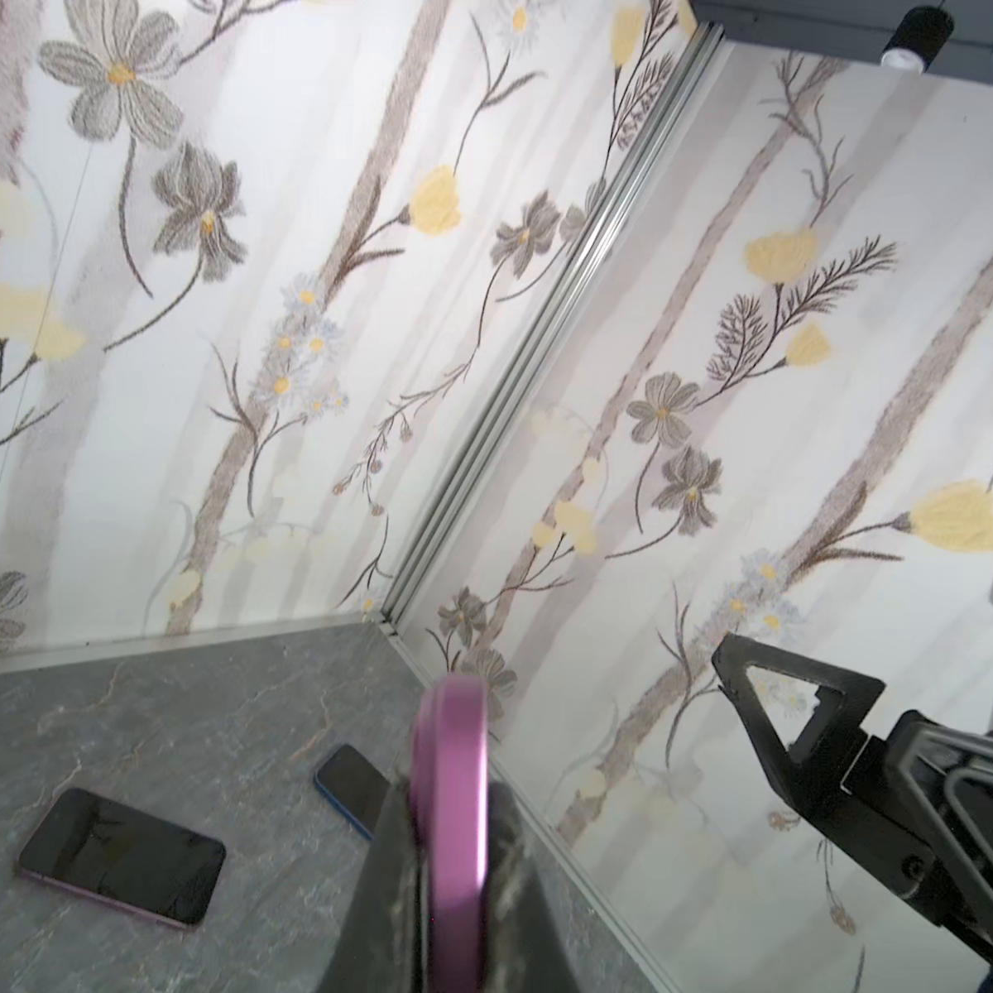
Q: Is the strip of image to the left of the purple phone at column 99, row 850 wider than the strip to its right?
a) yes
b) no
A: b
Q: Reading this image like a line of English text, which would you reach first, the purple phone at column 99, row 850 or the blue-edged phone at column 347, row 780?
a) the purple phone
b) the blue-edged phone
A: a
